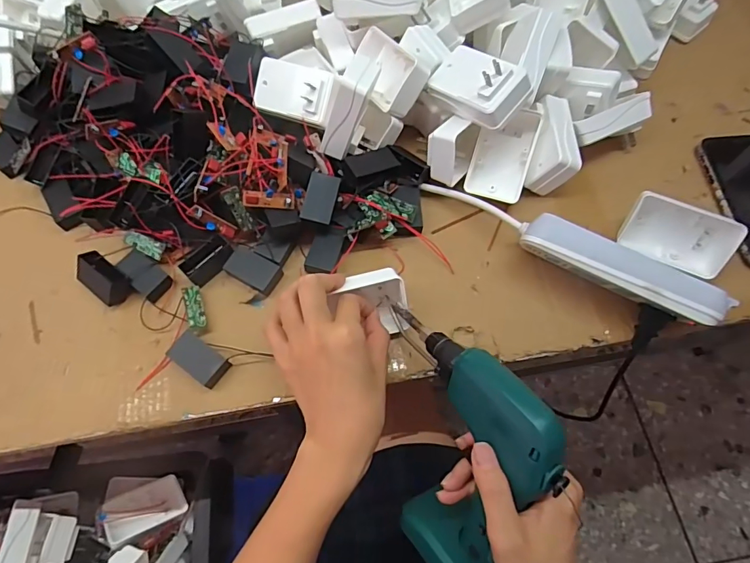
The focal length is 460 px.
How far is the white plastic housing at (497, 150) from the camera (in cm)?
46.4
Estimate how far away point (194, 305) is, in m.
0.42
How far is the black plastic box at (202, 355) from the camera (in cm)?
40.3
